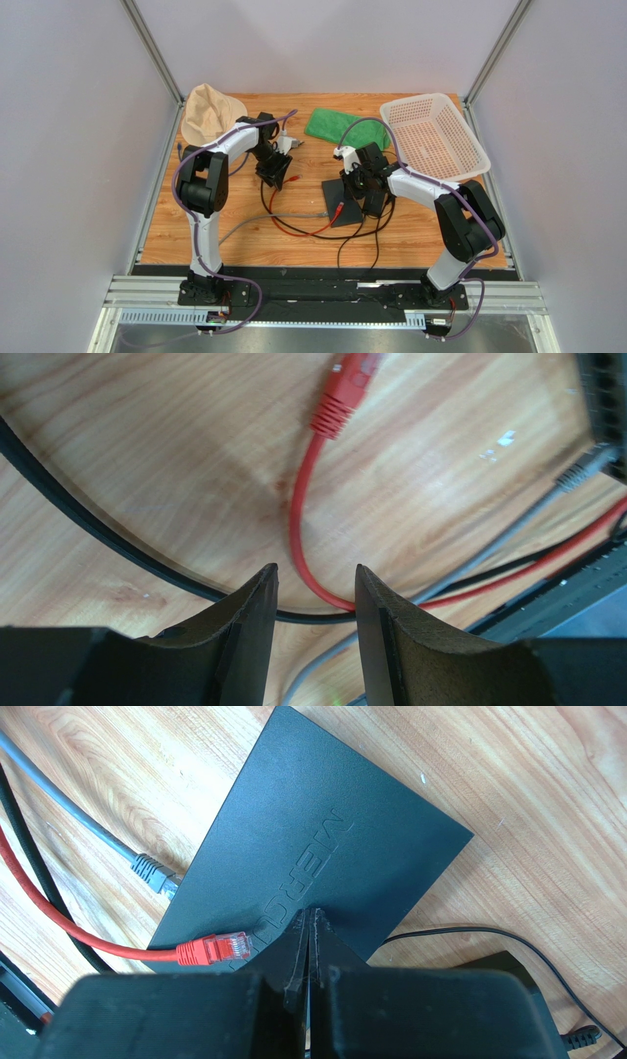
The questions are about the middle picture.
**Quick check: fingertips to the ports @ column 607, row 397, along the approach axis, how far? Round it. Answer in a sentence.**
Along the tool axis, the ports @ column 607, row 397 sits beyond the tool tip by 8 centimeters.

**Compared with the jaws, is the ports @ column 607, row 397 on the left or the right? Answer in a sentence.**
The ports @ column 607, row 397 lies to the gripper's right.

